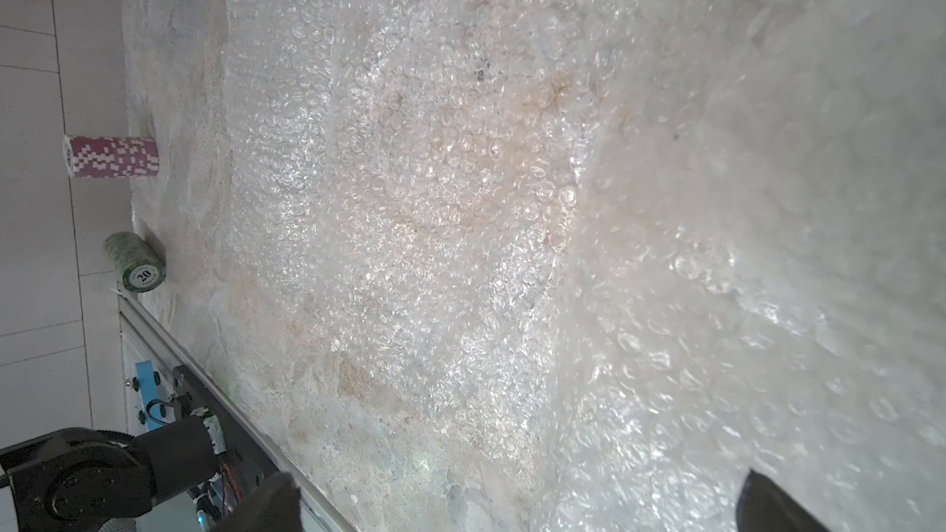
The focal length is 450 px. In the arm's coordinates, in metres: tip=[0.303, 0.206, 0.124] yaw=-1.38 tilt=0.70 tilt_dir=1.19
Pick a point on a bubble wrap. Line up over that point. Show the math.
Bubble wrap: pixel (661, 136)
Spot straight below the gripper: (670, 337)
Gap right in the image ≈ -0.007 m
Gap up in the image ≈ 0.076 m
Image right, in the arm's axes = (cos(yaw), sin(yaw)) = (cos(-1.38), sin(-1.38)) = (0.190, -0.982)
Image up, in the arm's axes = (-sin(yaw), cos(yaw)) = (0.982, 0.190)
Move = gap right × image right + gap up × image up = -0.007 × (0.190, -0.982) + 0.076 × (0.982, 0.190) = (0.073, 0.021) m
Target = tip + move = (0.303, 0.206) + (0.073, 0.021) = (0.376, 0.227) m
Distance to move = √(0.073² + 0.021²) = 0.076 m
Lined up to begin with (within 0.02 m)? 0.076 ≥ 0.02, so no
